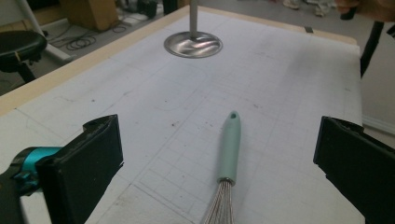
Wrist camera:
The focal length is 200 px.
- How far away from the viewer does the whisk located at <226, 163> sit?
- Approximately 0.25 m
- Can you tell how far the point at <298, 15> is from the camera?
- Approximately 2.43 m
- Estimate how far from the lens the point at <126, 57> is.
- Approximately 0.47 m
- What's the range from the camera to the point at <31, 126>?
- Approximately 0.31 m
- dist the point at <91, 62> to the whisk located at <226, 163>?
- Approximately 0.38 m
- camera distance: the point at <267, 191> less than the point at <141, 25>? True or false?
- True
- I'd like the distance from the camera to the point at <330, 16>.
- Approximately 2.45 m
- Camera distance of the point at <91, 62>?
- Approximately 0.45 m
